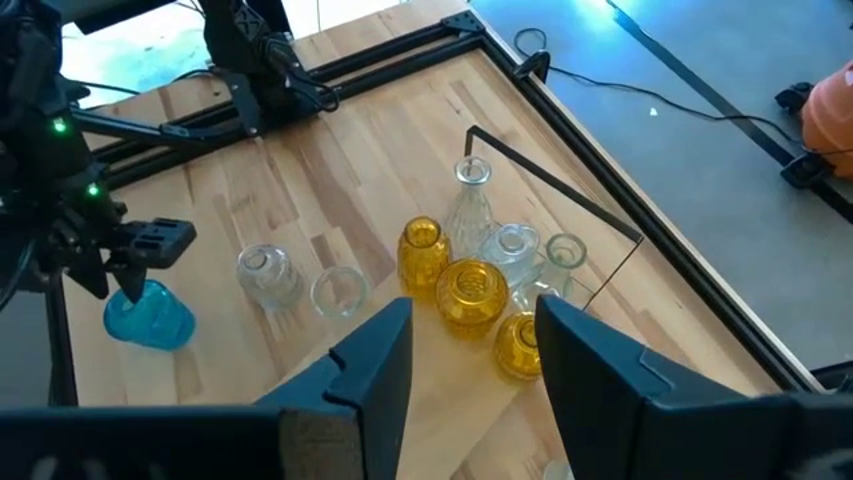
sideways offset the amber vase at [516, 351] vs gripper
right by 6.2 cm
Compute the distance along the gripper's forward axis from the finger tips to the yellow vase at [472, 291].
27.2 cm
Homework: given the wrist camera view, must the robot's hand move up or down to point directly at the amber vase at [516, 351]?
down
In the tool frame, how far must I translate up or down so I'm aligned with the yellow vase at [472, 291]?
down by 13.4 cm
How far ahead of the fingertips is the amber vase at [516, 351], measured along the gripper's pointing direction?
23.5 cm
